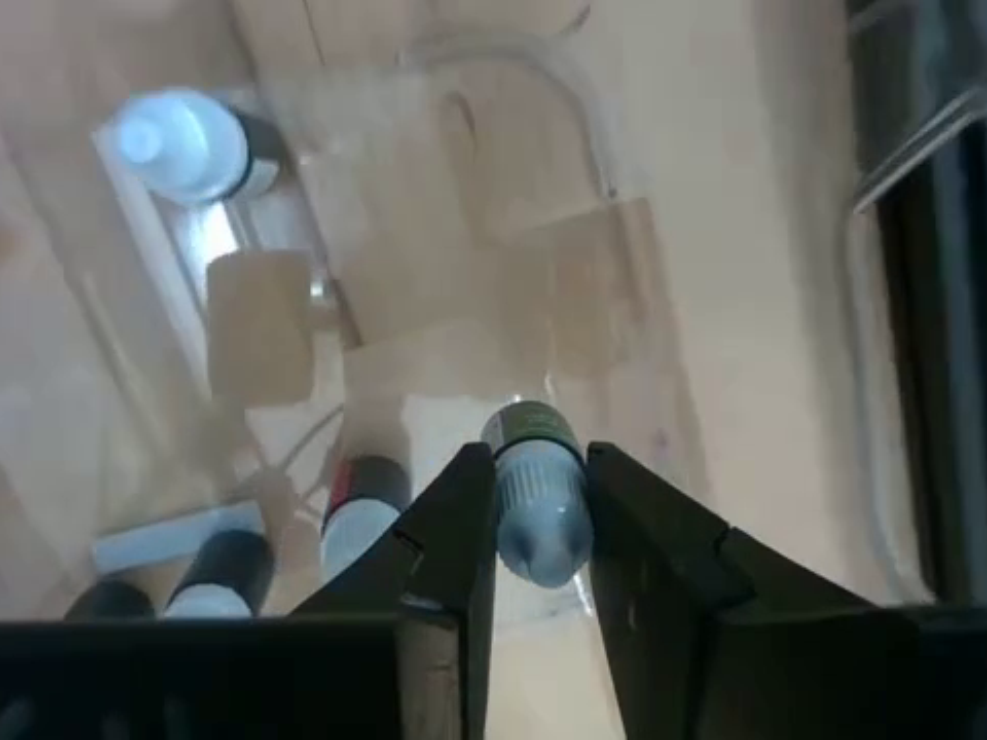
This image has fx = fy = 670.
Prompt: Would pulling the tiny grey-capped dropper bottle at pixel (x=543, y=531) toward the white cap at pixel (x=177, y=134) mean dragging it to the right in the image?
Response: no

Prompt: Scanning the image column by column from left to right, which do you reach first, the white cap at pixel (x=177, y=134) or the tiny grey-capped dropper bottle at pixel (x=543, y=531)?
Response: the white cap

